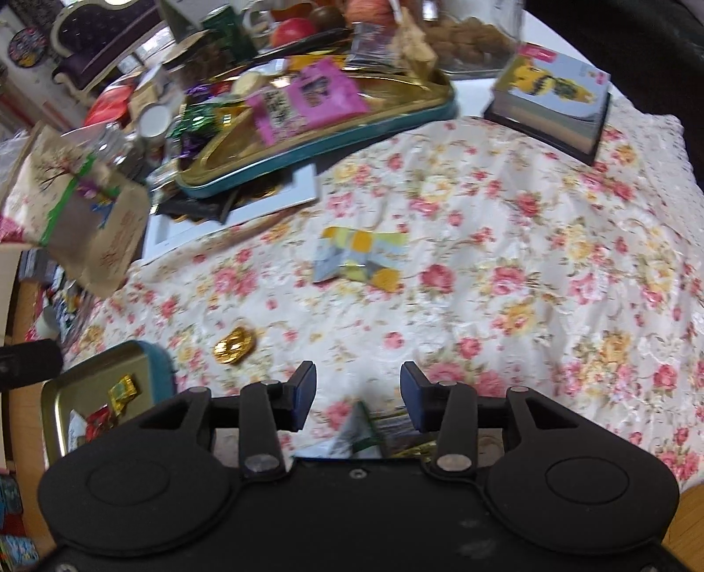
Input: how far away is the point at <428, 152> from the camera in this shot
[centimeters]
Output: 27.0 centimeters
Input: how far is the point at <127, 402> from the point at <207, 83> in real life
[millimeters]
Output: 385 millimeters
